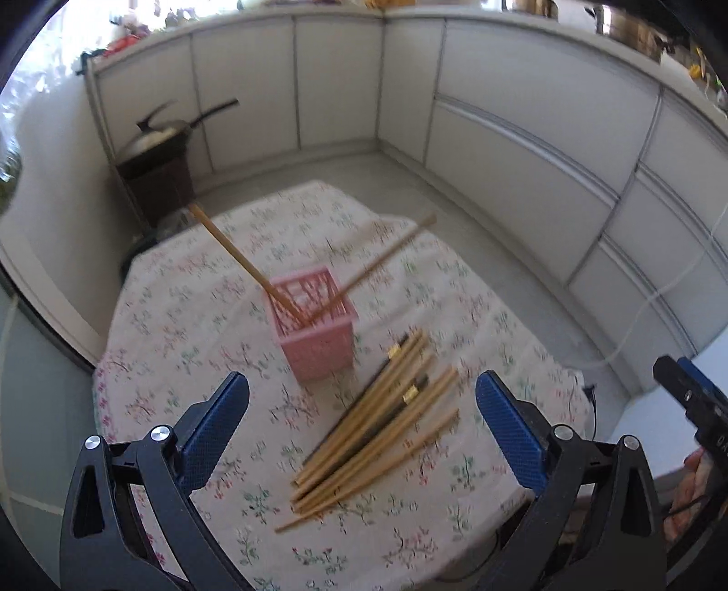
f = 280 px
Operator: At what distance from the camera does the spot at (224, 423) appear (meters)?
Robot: Approximately 0.084 m.
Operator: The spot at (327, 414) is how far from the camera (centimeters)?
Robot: It's 28.6 cm away.
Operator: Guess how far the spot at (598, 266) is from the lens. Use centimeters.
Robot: Looks like 54.4 cm.
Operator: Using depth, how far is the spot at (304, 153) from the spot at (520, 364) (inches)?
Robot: Best guess: 48.8 in.
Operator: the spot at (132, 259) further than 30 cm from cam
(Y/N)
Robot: Y
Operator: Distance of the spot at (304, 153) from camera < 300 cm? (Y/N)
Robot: Y
